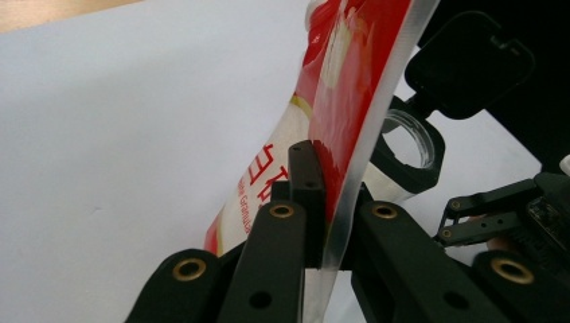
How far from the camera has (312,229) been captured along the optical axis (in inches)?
3.26

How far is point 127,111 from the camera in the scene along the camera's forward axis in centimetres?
24.0

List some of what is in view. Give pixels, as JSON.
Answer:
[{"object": "pouch", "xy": [336, 121]}]

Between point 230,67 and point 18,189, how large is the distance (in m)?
0.202

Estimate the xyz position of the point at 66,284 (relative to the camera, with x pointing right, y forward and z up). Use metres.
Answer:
(-0.133, 0.176, -0.075)

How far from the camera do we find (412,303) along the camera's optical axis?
0.051m

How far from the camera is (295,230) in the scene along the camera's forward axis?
68 mm

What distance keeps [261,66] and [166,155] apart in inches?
5.93

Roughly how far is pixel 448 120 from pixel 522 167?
0.145 m

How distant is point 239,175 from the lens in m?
0.255

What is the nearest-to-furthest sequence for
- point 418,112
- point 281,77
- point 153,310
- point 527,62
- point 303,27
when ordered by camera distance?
point 153,310 → point 527,62 → point 418,112 → point 281,77 → point 303,27

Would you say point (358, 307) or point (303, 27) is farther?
point (303, 27)

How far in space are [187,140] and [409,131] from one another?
19.7cm

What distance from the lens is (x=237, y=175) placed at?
25.4 centimetres

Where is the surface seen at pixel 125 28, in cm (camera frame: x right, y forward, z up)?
(-15.2, 27.6, 12.6)

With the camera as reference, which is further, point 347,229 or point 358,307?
point 358,307

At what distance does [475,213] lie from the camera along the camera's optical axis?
194mm

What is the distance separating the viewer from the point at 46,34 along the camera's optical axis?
0.795 ft
